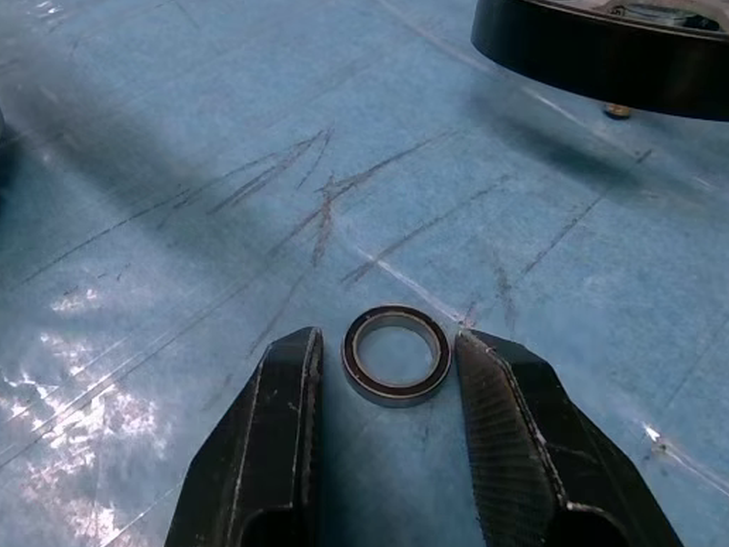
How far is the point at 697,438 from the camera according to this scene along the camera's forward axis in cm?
10.3

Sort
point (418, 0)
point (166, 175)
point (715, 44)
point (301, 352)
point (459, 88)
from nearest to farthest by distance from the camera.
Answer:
point (301, 352), point (715, 44), point (166, 175), point (459, 88), point (418, 0)

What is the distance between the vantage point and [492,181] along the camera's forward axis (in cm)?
14.1

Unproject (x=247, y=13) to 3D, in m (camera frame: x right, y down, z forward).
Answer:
(-0.039, -0.087, 0.186)

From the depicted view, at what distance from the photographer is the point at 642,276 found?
12.5 centimetres

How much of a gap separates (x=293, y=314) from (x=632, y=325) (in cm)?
6.9

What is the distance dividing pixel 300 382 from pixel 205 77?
119 mm

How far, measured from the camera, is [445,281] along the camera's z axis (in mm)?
122

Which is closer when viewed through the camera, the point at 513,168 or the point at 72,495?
the point at 72,495

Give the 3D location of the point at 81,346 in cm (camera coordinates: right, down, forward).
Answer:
(-5.7, 1.5, 10.8)

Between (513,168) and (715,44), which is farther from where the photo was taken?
(513,168)

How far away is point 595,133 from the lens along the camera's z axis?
154 mm

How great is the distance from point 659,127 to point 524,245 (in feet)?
0.197

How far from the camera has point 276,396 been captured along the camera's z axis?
0.075 metres

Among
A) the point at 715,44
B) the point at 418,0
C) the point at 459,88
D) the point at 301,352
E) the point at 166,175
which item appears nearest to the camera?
the point at 301,352

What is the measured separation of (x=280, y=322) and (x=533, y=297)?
0.175 ft

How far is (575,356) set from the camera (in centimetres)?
11.2

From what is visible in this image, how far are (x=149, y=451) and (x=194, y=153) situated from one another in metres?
0.079

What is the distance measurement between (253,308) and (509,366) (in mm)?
57

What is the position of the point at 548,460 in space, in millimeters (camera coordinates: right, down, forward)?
(21, 22, 66)

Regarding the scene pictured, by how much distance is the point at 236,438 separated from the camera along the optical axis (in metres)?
0.068

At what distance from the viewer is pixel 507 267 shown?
0.410ft

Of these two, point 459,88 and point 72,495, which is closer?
point 72,495
